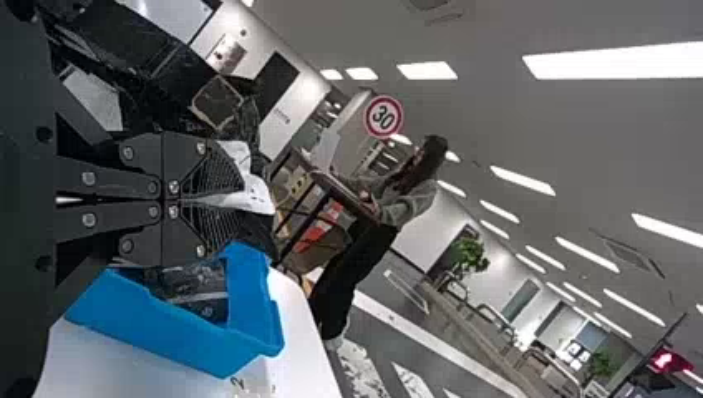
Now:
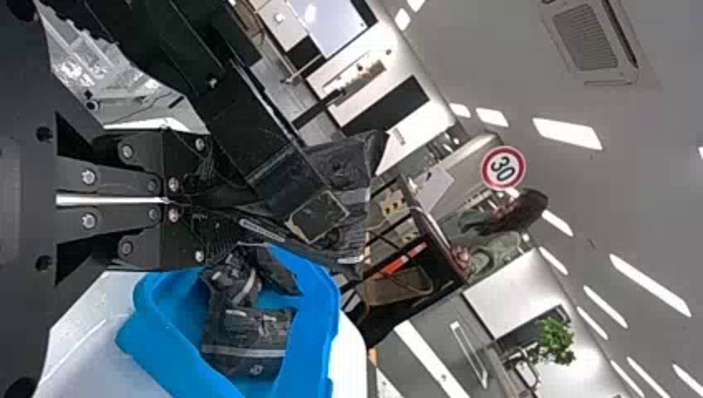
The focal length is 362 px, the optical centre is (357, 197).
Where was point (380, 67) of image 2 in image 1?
[240, 50]
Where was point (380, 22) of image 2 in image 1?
[225, 3]
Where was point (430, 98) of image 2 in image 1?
[300, 70]
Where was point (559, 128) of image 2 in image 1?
[420, 69]
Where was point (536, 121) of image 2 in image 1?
[400, 68]
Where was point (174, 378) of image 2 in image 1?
[136, 326]
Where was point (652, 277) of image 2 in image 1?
[524, 174]
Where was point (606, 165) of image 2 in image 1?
[465, 91]
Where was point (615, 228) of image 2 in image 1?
[488, 142]
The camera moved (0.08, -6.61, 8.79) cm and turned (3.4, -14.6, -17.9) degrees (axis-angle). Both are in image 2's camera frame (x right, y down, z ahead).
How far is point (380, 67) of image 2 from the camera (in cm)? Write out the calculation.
Match in image 1: (240, 50)
Lens distortion: small
With the camera's turn undone = (240, 50) rotated by (-3.4, 14.6, 17.9) degrees = (380, 65)
Parallax in y = 65 - 67 = -2 px, too small to triangulate
Estimated depth ≈ 628.3 cm
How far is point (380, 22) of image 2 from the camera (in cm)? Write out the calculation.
Match in image 1: (225, 3)
Lens distortion: small
With the camera's turn undone = (225, 3) rotated by (-3.4, 14.6, 17.9) degrees = (381, 21)
Parallax in x = 381 - 380 = 1 px, too small to triangulate
Estimated depth ≈ 615.3 cm
